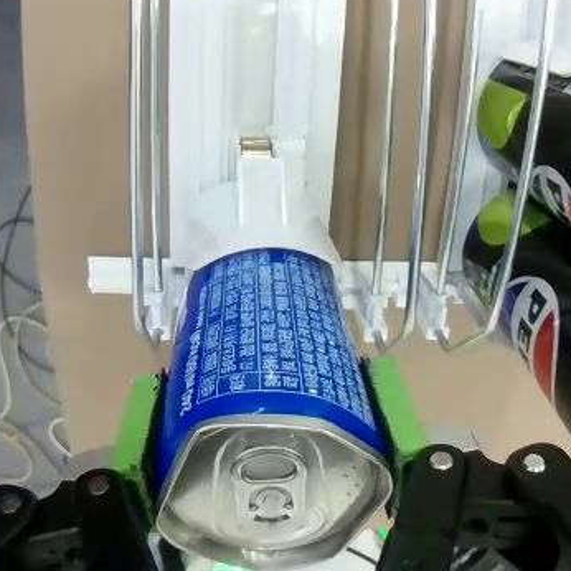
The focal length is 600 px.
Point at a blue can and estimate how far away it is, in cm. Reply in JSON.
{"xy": [264, 357], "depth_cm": 12.5}
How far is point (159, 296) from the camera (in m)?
0.247
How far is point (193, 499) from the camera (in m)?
0.118
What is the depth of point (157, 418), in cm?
13.3
